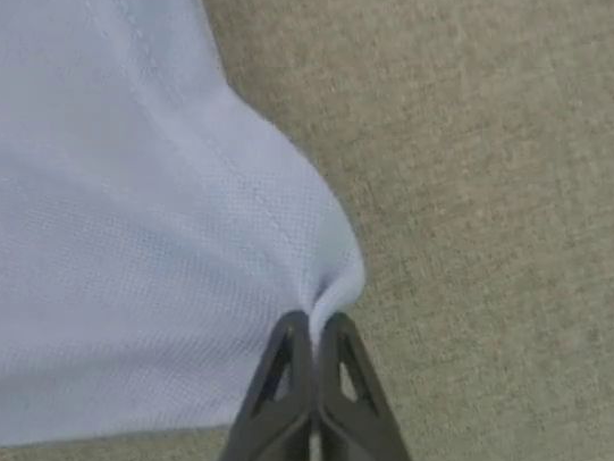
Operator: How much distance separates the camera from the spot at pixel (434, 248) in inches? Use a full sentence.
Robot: Seen from the camera, the spot at pixel (434, 248) lies at a depth of 6 inches.
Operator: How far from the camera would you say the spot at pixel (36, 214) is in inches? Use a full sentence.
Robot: In camera coordinates, the spot at pixel (36, 214) has a depth of 5 inches.
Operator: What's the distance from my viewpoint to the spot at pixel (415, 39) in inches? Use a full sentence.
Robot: The distance between the camera and the spot at pixel (415, 39) comes out to 6 inches.
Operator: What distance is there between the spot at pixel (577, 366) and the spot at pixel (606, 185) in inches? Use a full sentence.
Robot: From the spot at pixel (577, 366) to the spot at pixel (606, 185) it is 2 inches.
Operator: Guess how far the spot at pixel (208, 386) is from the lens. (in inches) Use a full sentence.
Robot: The range from the camera to the spot at pixel (208, 386) is 5 inches.
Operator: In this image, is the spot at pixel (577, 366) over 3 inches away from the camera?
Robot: yes
